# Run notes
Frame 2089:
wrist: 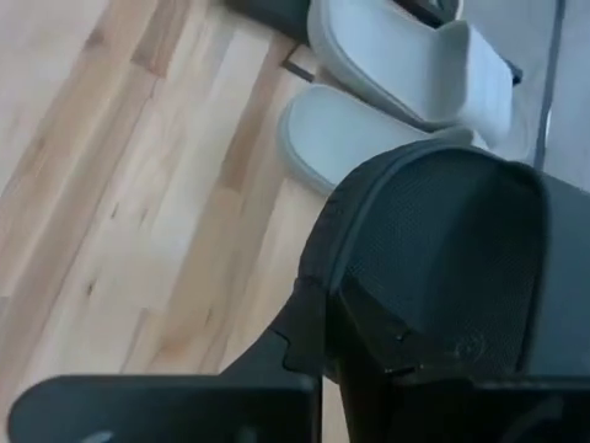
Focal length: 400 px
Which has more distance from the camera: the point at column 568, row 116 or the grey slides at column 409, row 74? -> point at column 568, row 116
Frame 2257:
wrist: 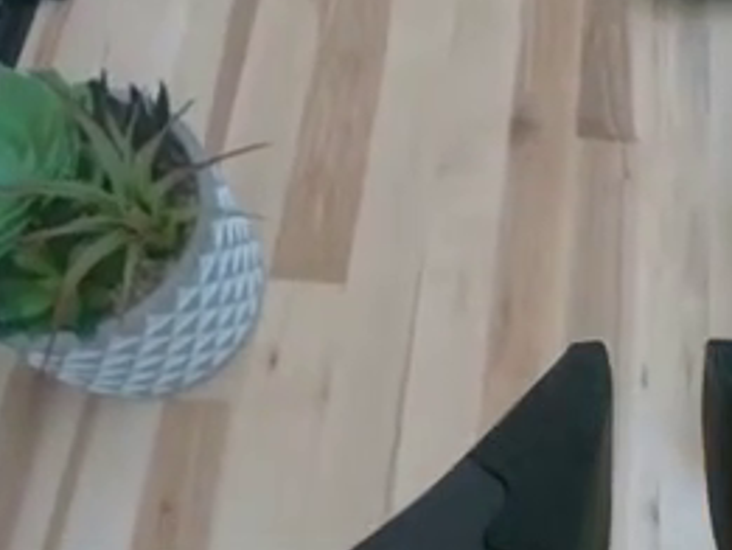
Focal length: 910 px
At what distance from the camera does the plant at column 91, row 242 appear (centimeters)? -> 41.9
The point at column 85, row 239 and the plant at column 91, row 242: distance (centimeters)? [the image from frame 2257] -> 0.6
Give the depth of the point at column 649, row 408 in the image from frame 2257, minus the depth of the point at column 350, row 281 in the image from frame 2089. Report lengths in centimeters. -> 41.0
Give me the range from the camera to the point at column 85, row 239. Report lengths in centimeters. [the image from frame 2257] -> 42.4
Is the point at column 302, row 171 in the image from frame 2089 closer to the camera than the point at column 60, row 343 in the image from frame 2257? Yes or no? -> yes
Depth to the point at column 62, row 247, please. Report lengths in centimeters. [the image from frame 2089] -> 36.9
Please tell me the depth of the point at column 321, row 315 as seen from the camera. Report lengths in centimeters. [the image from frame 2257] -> 55.5
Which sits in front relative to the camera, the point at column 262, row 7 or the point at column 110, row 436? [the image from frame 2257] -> point at column 110, row 436
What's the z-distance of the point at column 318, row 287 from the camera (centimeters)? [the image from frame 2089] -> 9.8
